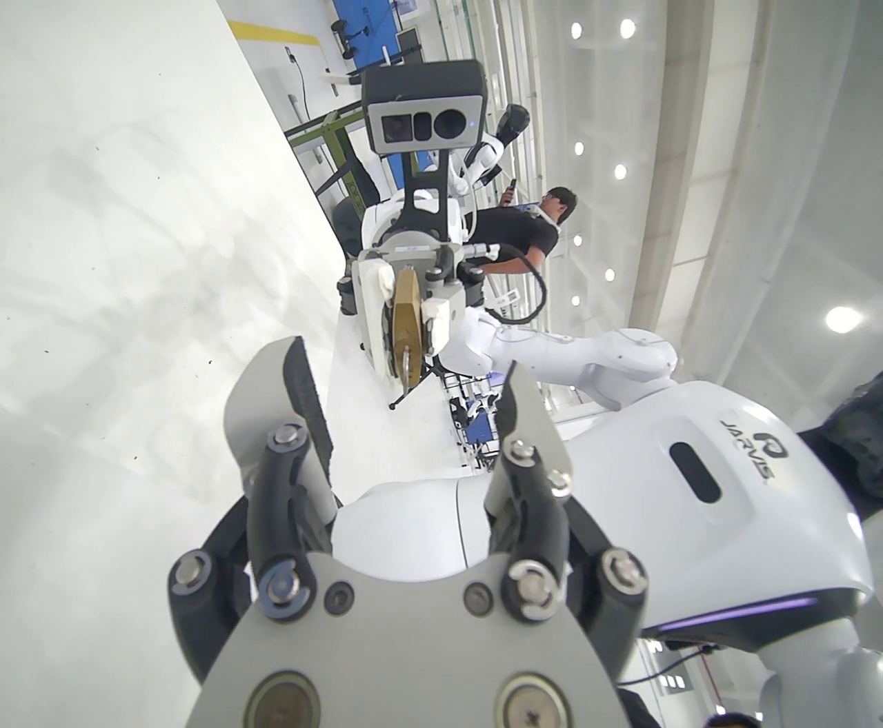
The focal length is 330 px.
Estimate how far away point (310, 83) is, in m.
2.838
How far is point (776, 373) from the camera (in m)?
3.024
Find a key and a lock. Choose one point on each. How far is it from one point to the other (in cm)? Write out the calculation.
Key: at (407, 365), depth ≈ 14.8 cm
Lock: at (403, 315), depth ≈ 13.6 cm
Gap across the image ≈ 2.1 cm
Depth gap = 14.8 - 13.6 = 1.2 cm
Total distance = sqrt(gap across the image^2 + depth gap^2) = sqrt(2.1^2 + 1.2^2) = 2.4 cm
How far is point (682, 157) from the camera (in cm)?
335.9
